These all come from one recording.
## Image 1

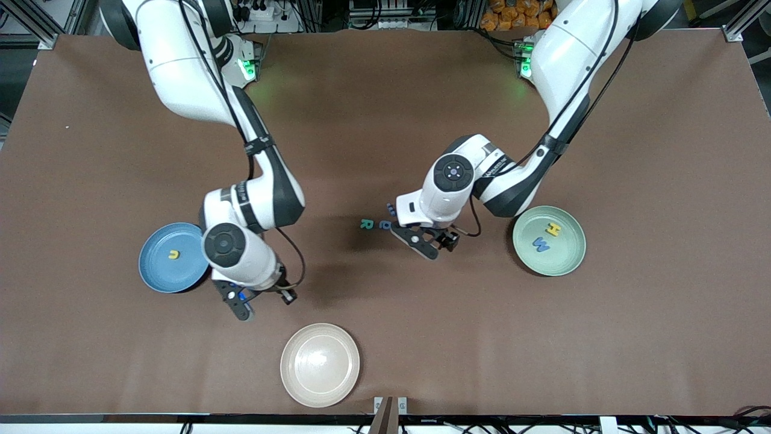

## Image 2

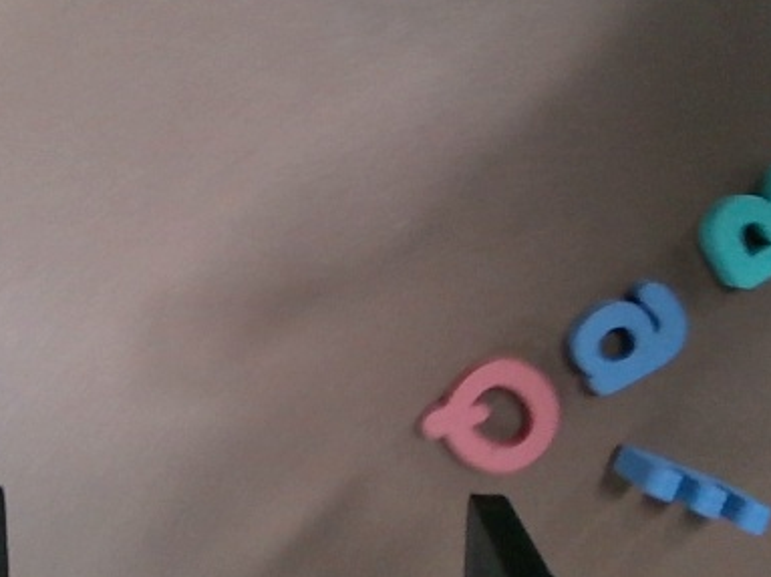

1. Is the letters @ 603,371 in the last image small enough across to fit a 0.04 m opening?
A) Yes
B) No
A
